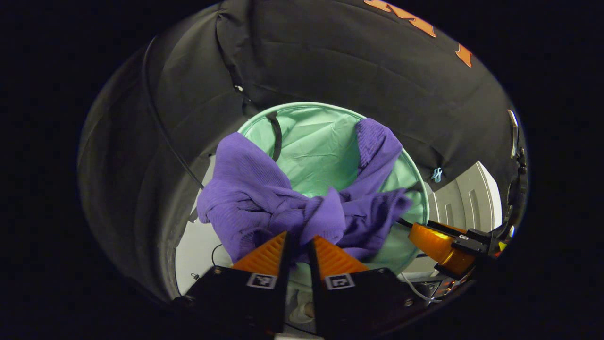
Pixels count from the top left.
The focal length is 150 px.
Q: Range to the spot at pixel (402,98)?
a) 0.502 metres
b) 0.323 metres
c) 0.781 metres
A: a
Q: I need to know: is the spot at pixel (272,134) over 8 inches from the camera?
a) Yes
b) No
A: a
